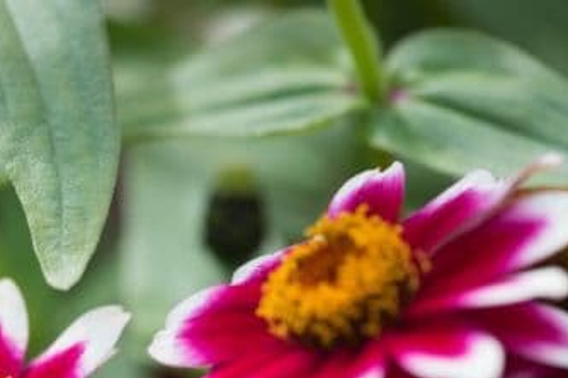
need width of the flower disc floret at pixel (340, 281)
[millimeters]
~15 millimeters
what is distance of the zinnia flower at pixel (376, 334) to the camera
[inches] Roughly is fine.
~11 inches
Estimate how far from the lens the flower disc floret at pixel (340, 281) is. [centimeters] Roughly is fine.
~27 centimeters
